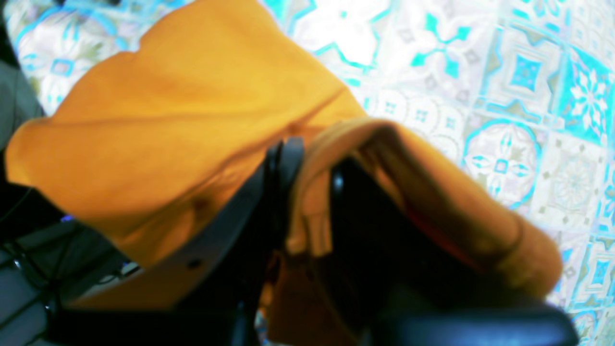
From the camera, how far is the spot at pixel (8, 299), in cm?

Around 15 cm.

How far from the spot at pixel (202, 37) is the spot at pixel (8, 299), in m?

Around 0.19 m.

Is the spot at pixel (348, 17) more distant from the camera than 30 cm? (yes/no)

No.

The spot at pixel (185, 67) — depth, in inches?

Around 6 in.

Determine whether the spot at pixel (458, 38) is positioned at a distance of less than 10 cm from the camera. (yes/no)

No.

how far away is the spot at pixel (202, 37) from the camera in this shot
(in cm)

Around 16 cm.

